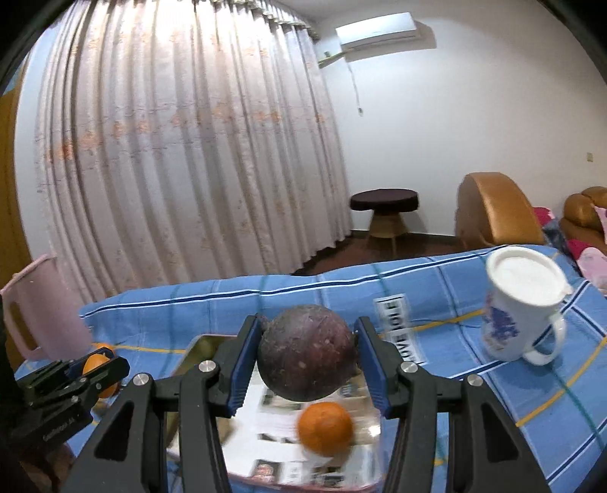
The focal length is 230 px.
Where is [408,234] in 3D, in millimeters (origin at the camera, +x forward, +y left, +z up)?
(2260, -1075, 284)

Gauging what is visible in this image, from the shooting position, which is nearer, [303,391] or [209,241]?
[303,391]

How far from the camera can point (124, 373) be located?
5.20 inches

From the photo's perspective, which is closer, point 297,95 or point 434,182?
point 297,95

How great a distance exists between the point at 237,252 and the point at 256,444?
4.283 ft

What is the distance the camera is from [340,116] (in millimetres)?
2071

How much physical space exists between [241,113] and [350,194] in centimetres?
151.0

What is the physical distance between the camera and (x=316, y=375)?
9.3cm

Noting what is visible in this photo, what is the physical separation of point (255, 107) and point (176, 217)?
917 mm

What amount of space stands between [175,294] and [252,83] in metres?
1.597

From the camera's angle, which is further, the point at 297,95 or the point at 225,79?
the point at 297,95

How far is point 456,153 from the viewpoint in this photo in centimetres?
167.5

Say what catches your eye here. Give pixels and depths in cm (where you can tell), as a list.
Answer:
- lidded white mug [520,306]
- dark purple round fruit [307,353]: 9.5 cm
- whole pink pitcher [41,306]

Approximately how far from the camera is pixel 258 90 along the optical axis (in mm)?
1292

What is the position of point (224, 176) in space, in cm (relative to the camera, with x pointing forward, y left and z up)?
(120.0, 46.4, 48.3)

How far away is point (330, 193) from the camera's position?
2142 millimetres

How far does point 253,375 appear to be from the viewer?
237 millimetres

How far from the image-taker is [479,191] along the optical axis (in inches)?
34.84
